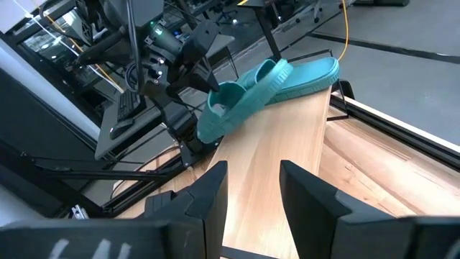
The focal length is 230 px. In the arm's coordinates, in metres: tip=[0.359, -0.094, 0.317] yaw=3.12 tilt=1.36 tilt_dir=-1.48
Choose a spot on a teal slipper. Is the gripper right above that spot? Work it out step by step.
Teal slipper: at (226, 108)
Going straight down, the gripper lands: below the picture
Error right in the picture ~ -0.090 m
Error up in the picture ~ 0.325 m
Picture right, in the arm's axes = (cos(yaw), sin(yaw)) = (cos(3.12), sin(3.12)) = (-1.000, 0.022)
Picture up, in the arm's axes = (-sin(yaw), cos(yaw)) = (-0.022, -1.000)
Move = error right * picture right + error up * picture up = -0.090 * (-1.000, 0.022) + 0.325 * (-0.022, -1.000) = (0.083, -0.327) m
Goal = tip + move = (0.359, -0.094) + (0.083, -0.327) = (0.442, -0.421) m
Distance to move = sqrt(0.083**2 + (-0.327)**2) = 0.337 m
Lined up (within 0.02 m)? 0.337 >= 0.02, so no
